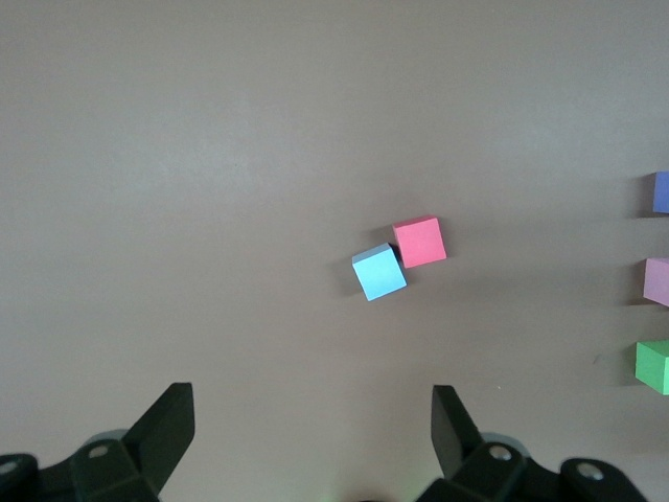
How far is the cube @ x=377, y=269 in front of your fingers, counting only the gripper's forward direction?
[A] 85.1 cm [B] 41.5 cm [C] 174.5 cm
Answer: B
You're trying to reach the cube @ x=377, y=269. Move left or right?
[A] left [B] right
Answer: B
